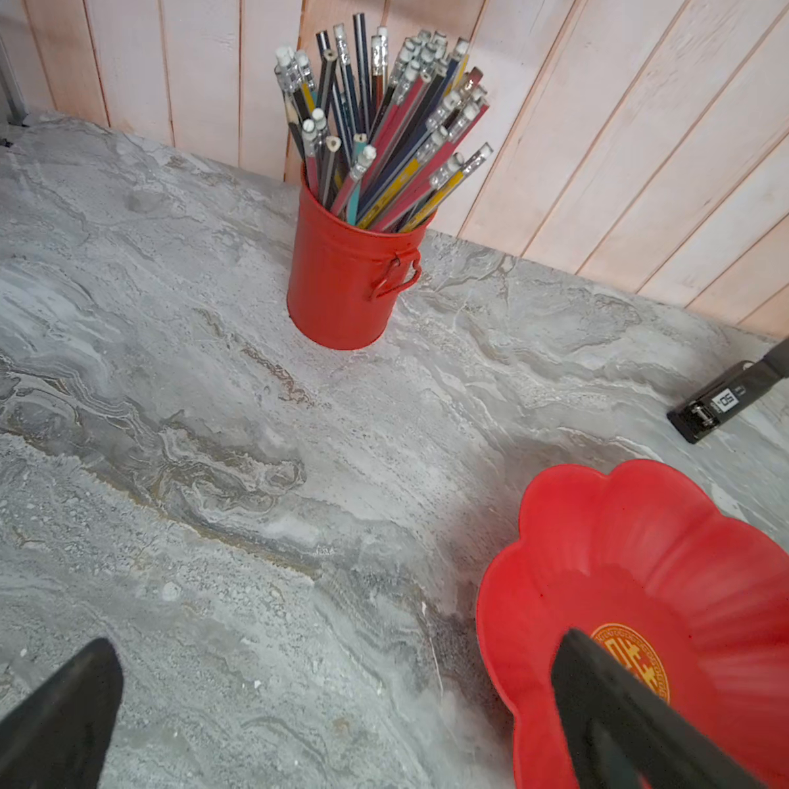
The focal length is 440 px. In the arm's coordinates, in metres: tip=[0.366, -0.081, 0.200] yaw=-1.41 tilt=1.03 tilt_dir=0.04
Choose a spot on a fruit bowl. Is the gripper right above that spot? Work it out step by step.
Fruit bowl: at (631, 563)
Spot straight below the gripper: (268, 684)
Error right in the picture ≈ 0.260 m
Error up in the picture ≈ 0.069 m
Picture right, in the arm's axes = (cos(yaw), sin(yaw)) = (cos(-1.41), sin(-1.41)) = (0.160, -0.987)
Picture up, in the arm's axes = (-sin(yaw), cos(yaw)) = (0.987, 0.160)
Move = error right × picture right + error up × picture up = 0.260 × (0.160, -0.987) + 0.069 × (0.987, 0.160) = (0.110, -0.246) m
New position = tip + move = (0.366, -0.081) + (0.110, -0.246) = (0.476, -0.327) m
Distance to move = √(0.110² + (-0.246)²) = 0.269 m
Lined up (within 0.02 m)? 0.269 ≥ 0.02, so no
